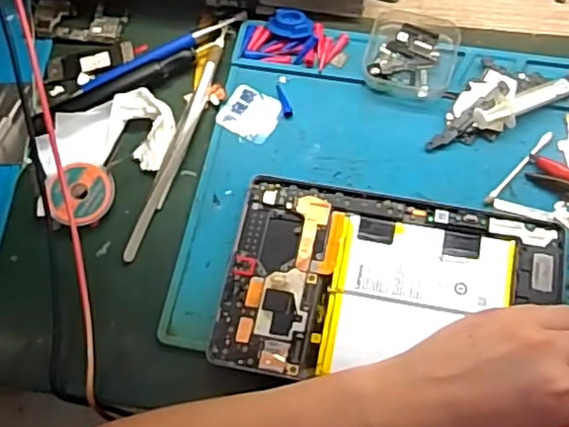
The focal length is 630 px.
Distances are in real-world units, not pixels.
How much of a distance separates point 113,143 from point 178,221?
7.7 centimetres

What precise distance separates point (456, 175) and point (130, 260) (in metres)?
0.223

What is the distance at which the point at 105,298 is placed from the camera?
0.410 meters

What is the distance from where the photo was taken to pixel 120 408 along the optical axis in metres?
0.392

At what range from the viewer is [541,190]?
0.413m

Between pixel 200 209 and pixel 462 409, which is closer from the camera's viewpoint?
pixel 462 409

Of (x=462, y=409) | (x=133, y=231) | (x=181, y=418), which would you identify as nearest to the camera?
(x=462, y=409)

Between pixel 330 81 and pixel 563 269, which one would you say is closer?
pixel 563 269

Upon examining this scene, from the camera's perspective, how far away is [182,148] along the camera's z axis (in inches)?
17.45

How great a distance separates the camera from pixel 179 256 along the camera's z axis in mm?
417

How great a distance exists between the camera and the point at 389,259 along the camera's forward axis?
39.9cm

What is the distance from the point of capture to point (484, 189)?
0.415 metres

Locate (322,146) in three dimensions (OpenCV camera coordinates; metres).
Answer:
(0.027, -0.046, 0.439)

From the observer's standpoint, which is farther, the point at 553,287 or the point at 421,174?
the point at 421,174

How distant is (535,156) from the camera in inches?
16.41

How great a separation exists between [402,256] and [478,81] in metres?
0.140

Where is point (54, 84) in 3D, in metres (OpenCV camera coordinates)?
(-0.169, -0.095, 0.473)

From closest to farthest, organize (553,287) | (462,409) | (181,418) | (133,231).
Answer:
(462,409), (181,418), (553,287), (133,231)

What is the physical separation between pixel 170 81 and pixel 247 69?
0.186ft

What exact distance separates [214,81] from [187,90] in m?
0.021

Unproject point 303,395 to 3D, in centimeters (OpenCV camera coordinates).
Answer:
(1.0, 9.7, 33.5)

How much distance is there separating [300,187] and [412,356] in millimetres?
142

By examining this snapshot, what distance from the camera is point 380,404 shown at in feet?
1.052
